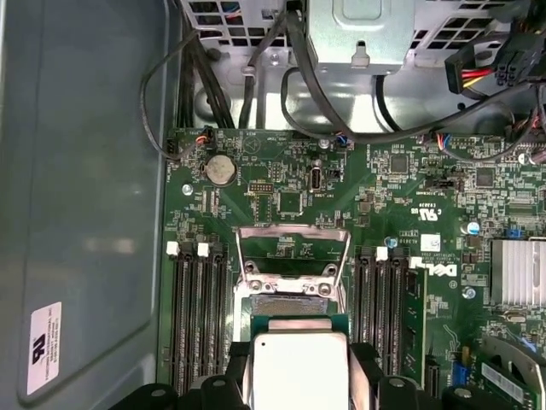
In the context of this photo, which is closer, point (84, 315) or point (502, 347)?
point (84, 315)

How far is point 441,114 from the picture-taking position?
0.805 ft

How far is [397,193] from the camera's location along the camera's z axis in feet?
0.759

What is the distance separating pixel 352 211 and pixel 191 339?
0.465ft

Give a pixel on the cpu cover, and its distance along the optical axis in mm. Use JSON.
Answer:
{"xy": [292, 249], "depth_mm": 233}

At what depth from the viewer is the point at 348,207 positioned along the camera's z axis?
0.233m

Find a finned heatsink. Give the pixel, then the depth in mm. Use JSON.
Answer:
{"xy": [518, 273], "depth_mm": 217}

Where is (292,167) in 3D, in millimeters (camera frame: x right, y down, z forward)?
(13, -29, 236)

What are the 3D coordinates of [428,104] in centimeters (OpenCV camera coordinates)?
(11.4, -7.7, 24.6)

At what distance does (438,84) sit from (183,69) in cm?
19.0

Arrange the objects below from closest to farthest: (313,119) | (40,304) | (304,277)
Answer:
(40,304) → (304,277) → (313,119)

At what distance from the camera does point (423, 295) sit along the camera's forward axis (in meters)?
0.196

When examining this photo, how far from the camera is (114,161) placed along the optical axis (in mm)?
175

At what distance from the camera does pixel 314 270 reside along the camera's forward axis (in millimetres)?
232

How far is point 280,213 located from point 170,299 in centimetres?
9.7

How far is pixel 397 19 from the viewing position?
15.3 cm

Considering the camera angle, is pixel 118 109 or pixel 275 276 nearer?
pixel 118 109

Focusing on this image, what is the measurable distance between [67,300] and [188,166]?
12.4 centimetres

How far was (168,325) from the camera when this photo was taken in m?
0.234
